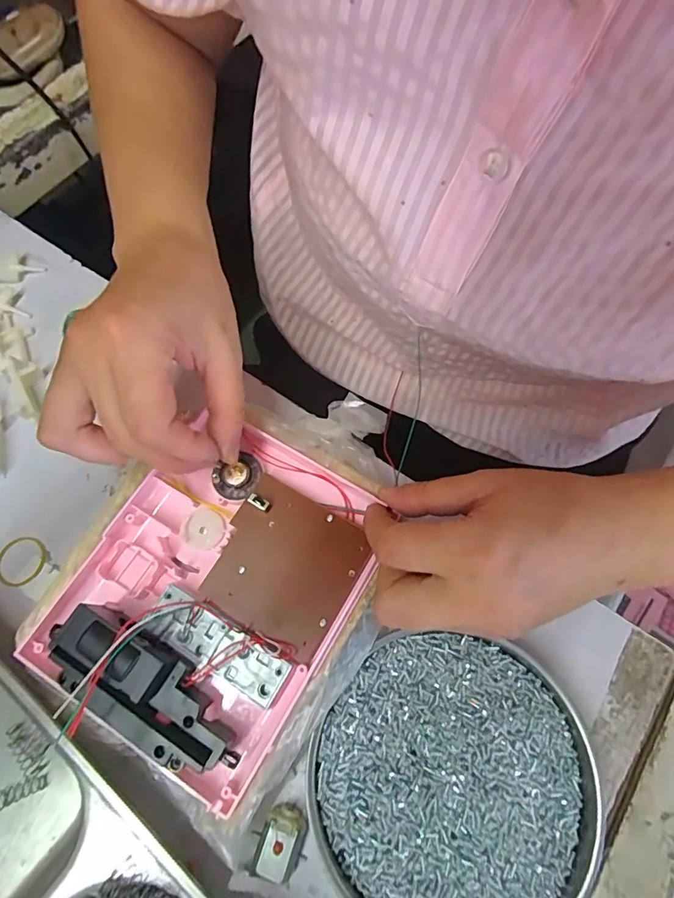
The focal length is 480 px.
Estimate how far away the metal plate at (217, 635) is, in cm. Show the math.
Endpoints: (158, 603), (281, 687)
True span ≈ 7.4 cm
Span in the image = √((281 - 158)² + (687 - 603)²) = 149 px
Distance = focal length · true span / span in the image = 480 · 7.4 / 149 = 23.8 cm
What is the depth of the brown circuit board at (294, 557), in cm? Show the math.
Endpoints: (321, 505), (247, 629)
True span ≈ 7.7 cm
Span in the image = √((321 - 247)² + (629 - 505)²) = 144 px
Distance = focal length · true span / span in the image = 480 · 7.7 / 144 = 25.7 cm
